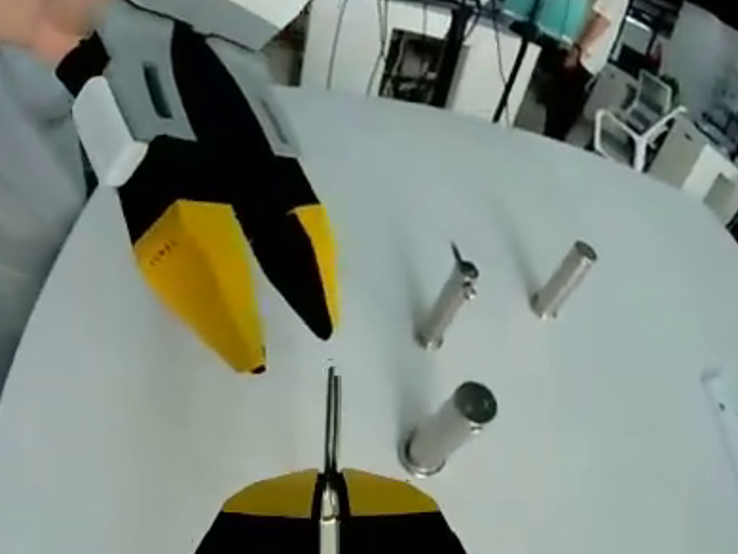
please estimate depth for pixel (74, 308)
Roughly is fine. Somewhere near 20cm.
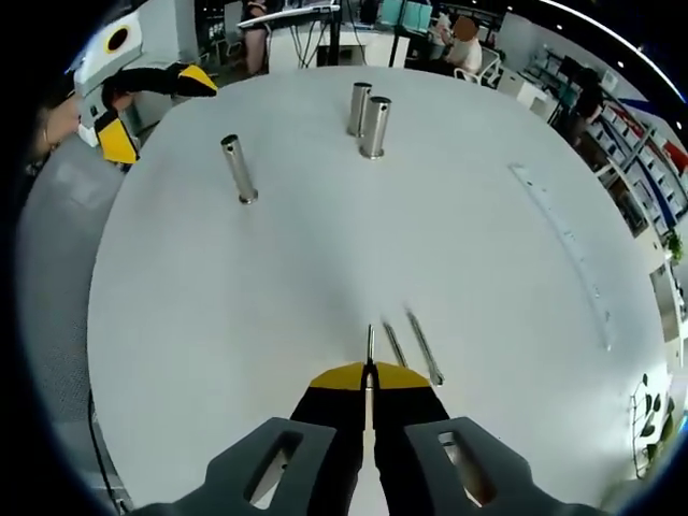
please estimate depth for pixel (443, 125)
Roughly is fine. Somewhere near 28cm.
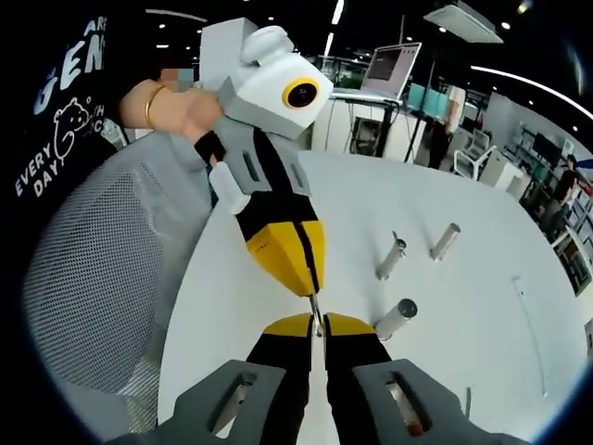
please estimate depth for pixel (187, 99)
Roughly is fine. Somewhere near 13cm.
